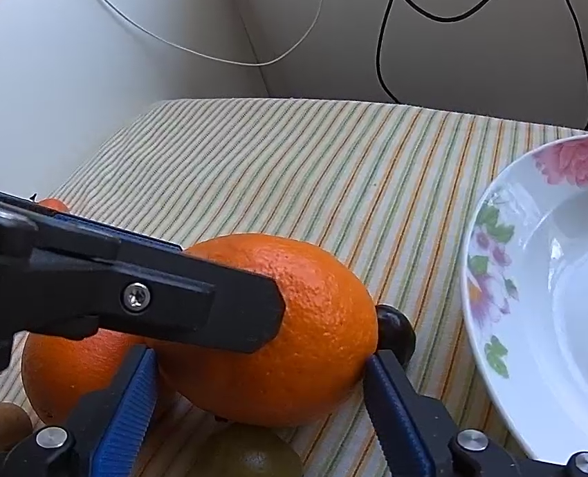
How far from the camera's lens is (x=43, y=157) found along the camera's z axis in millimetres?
332

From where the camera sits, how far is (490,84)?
1.349 feet

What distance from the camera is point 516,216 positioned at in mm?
159

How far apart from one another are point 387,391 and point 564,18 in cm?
41.5

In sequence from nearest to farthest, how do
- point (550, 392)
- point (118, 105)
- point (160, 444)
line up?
point (550, 392)
point (160, 444)
point (118, 105)

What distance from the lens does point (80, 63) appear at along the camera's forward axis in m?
0.341

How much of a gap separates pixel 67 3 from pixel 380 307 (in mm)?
376

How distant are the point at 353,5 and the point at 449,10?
0.109 meters

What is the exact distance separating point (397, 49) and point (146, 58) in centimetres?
27.5

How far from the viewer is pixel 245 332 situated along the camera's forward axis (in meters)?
0.094

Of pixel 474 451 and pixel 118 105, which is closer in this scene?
pixel 474 451

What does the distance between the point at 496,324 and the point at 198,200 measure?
194mm

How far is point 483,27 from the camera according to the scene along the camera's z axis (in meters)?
0.370

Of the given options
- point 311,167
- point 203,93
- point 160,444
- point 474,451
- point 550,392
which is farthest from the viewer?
point 203,93

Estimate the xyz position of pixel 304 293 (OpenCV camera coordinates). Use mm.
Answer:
(3, 15, 114)

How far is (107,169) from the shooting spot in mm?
331

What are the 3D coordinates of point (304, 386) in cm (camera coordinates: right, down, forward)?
(0.3, 3.9, 10.9)

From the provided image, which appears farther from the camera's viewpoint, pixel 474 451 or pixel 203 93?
pixel 203 93

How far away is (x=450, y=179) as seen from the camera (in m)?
0.219

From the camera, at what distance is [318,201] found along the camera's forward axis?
23.2cm

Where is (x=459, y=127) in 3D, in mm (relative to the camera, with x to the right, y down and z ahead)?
(106, -70, 250)

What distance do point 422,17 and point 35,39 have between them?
0.381 metres
